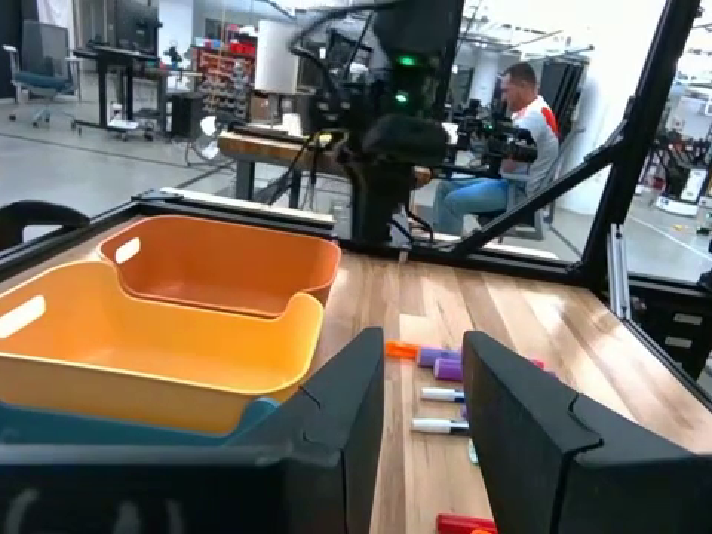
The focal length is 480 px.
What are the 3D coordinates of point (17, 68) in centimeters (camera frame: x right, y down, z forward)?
(-296.9, -174.1, 441.3)

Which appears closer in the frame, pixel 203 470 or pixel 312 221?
pixel 203 470

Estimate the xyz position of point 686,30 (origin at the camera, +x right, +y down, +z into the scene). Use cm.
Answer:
(47.8, -34.3, 65.7)

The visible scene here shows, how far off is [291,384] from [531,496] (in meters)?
0.23

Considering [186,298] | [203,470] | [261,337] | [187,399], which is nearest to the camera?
[203,470]

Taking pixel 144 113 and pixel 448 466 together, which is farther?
pixel 144 113

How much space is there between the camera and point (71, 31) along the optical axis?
447.0 centimetres

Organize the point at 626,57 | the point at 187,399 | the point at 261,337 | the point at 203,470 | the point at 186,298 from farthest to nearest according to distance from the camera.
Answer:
the point at 626,57 > the point at 186,298 > the point at 261,337 > the point at 187,399 > the point at 203,470

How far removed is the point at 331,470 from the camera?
0.05 m

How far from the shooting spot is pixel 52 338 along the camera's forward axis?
0.38 m

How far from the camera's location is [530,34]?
3.88 m

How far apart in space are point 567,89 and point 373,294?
3486mm

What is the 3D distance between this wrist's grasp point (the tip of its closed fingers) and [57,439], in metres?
0.26

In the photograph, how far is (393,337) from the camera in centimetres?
53.6

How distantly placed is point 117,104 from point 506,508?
17.437 feet

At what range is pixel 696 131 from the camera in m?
4.00

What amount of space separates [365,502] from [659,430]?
462mm

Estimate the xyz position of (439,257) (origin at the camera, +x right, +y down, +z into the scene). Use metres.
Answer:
(0.140, -0.016, 0.788)

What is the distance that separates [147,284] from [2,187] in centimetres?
321.5

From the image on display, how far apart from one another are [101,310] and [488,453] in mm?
415

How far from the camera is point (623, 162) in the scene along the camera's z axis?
72.4 centimetres

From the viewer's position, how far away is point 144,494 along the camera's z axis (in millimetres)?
35

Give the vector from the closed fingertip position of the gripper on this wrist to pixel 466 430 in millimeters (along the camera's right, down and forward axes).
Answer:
(75, 118, 288)

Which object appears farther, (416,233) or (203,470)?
(416,233)

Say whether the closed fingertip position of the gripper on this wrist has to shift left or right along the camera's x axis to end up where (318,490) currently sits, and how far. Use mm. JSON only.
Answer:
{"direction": "left", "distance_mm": 21}

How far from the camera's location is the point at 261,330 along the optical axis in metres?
0.41

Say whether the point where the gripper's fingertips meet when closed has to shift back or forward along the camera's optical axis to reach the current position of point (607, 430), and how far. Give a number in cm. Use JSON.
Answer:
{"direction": "back", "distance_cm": 4.8}
